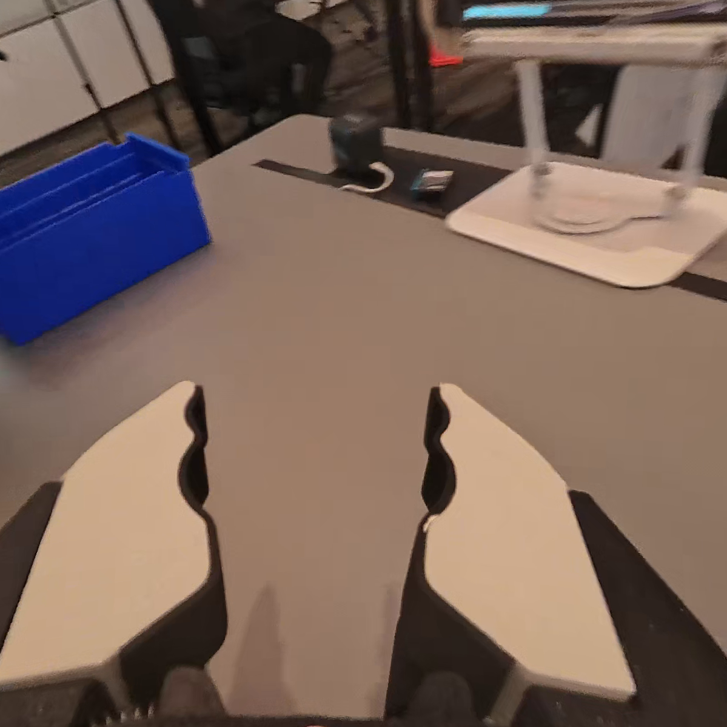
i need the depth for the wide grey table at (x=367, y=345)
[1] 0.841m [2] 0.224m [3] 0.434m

[3] 0.434m

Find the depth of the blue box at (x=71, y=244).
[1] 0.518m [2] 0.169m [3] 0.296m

[1] 0.518m

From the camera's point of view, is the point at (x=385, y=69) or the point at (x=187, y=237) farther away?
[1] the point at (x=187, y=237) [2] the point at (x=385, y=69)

[2] the point at (x=385, y=69)

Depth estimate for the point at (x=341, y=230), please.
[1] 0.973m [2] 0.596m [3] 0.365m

[2] 0.596m

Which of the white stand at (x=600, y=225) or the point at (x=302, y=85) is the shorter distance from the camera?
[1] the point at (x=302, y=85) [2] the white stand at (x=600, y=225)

[2] the white stand at (x=600, y=225)

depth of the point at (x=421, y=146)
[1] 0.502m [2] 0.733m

[2] 0.733m

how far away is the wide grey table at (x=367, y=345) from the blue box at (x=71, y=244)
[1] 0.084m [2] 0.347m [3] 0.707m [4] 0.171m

[2] 0.347m

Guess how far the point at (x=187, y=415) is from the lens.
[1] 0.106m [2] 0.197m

[1] 0.106m

